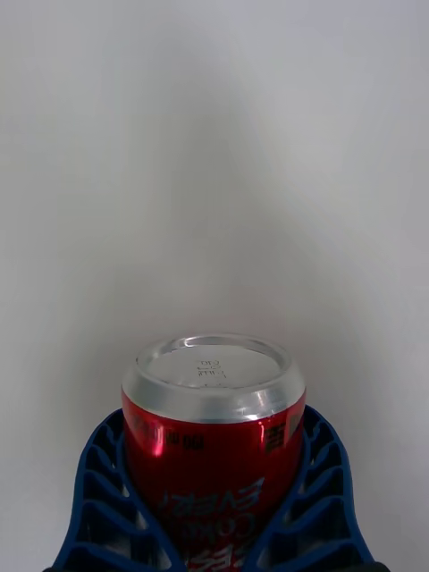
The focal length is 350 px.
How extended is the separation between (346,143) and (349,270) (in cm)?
4.9

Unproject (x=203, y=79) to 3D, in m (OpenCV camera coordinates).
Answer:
(-0.003, -0.086, 0.142)

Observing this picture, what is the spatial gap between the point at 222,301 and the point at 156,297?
2.8 cm

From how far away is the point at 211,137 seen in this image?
0.467ft

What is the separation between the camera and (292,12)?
0.448 ft

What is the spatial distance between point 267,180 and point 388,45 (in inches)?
2.63

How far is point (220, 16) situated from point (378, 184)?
0.306 feet

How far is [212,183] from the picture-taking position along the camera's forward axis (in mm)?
143

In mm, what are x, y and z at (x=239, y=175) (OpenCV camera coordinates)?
(12, -45, 141)

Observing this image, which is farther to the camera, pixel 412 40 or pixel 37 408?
pixel 37 408

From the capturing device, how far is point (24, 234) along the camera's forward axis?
0.156 meters

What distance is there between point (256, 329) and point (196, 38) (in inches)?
4.77

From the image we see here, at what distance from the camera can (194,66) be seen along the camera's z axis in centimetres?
14.3

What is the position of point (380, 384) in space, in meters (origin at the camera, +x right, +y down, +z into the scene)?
(0.065, 0.037, 0.134)

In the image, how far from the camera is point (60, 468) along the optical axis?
155mm

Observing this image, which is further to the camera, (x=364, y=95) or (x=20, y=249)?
(x=20, y=249)

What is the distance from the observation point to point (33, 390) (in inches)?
6.15

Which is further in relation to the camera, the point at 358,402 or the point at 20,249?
the point at 20,249

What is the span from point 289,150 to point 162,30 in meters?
0.074

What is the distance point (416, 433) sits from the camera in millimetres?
133

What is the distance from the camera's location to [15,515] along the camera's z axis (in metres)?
0.159
